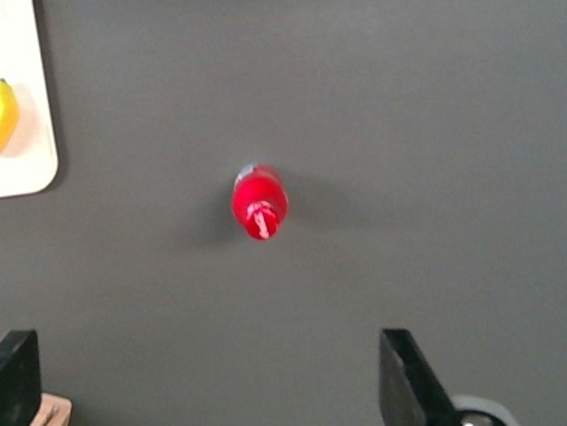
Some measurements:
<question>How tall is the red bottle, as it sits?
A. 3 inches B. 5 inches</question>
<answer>B</answer>
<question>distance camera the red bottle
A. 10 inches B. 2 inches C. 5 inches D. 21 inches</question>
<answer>D</answer>
